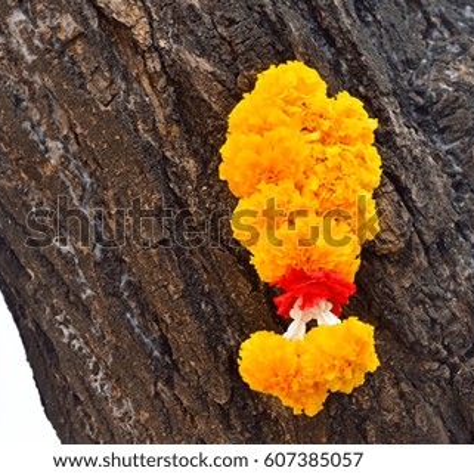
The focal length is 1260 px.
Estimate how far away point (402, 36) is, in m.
0.96
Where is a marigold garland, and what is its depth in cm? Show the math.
Location: (303, 229)
Edges: (294, 61), (312, 415)
Size in the image = sqrt((312 - 294)^2 + (415 - 61)^2) = 354 px
True size: about 25.0 cm
Depth = focal length * true size / size in the image = 1260 * 25.0 / 354 = 89.0 cm
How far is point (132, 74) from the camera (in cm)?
90.0
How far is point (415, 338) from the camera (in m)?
0.92
